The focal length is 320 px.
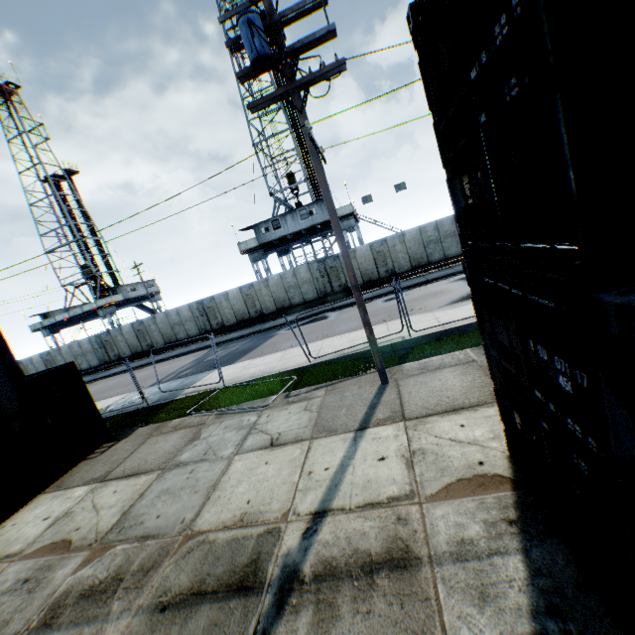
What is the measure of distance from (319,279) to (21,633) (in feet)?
72.4

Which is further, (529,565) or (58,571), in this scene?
(58,571)

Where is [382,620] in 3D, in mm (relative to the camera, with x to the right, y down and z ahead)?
(668, 3114, 3262)

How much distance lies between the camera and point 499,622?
2.95 m

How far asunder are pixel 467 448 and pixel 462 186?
159 inches

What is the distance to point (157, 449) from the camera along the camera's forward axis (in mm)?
9039

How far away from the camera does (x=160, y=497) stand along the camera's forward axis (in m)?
6.70

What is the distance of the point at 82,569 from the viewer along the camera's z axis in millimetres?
5402

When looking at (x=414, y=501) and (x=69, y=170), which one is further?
(x=69, y=170)

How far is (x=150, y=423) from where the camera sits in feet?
39.3

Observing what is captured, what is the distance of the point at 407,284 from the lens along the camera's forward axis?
2156 cm

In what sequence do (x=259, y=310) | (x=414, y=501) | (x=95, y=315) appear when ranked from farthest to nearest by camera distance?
(x=95, y=315), (x=259, y=310), (x=414, y=501)

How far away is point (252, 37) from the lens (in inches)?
247

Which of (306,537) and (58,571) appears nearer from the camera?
(306,537)

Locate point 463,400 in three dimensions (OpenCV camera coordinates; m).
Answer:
(3.00, 1.70, 6.51)

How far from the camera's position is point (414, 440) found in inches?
229

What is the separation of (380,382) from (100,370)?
31259mm

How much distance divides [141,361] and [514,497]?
29.5 m

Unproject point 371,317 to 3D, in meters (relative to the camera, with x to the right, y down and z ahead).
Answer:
(2.83, 0.03, 16.59)

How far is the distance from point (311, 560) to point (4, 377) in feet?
13.2

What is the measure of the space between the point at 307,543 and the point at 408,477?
179 centimetres

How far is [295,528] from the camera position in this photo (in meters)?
4.77

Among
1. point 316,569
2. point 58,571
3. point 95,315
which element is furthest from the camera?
point 95,315
